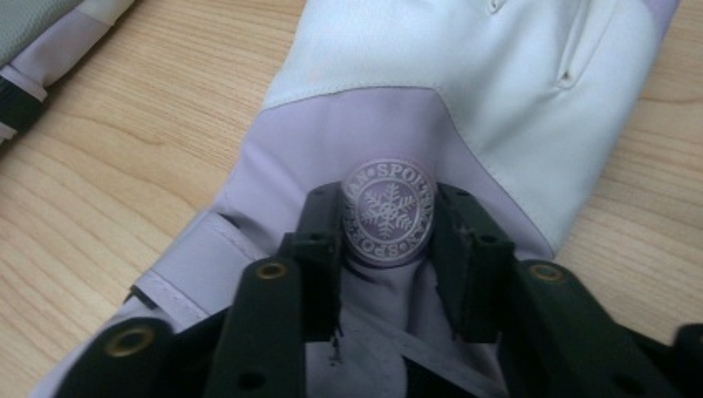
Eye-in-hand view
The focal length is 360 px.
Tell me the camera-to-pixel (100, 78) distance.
0.166 m.

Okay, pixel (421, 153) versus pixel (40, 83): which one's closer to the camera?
Pixel (421, 153).

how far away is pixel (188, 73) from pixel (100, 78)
0.044 m.

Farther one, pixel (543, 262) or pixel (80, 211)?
Pixel (80, 211).

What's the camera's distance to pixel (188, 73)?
0.160 m.

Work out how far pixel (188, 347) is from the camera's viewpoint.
0.061 m.

